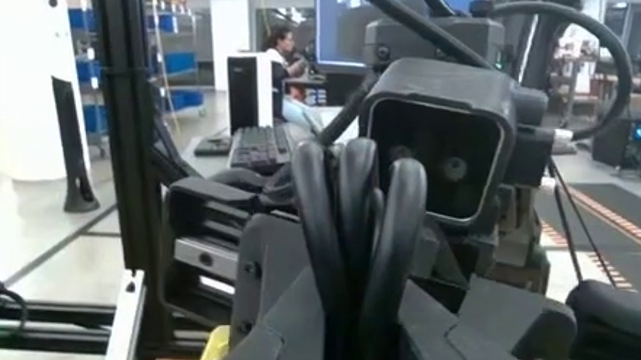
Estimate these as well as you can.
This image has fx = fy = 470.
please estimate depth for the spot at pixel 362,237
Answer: 0.085 m, roughly.
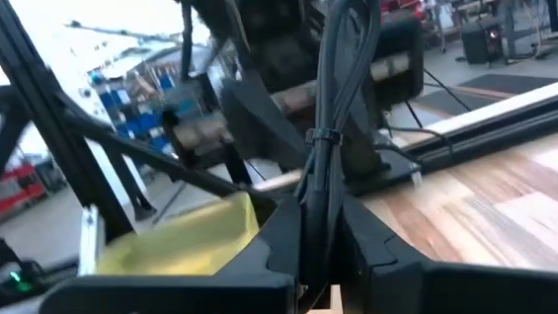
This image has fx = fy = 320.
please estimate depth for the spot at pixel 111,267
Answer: 0.373 m, roughly.
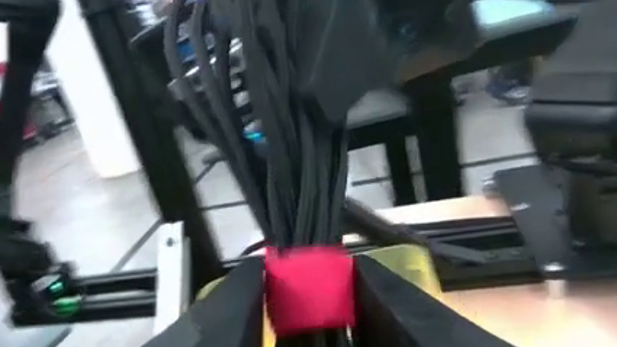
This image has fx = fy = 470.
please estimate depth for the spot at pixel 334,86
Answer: 0.106 m, roughly.
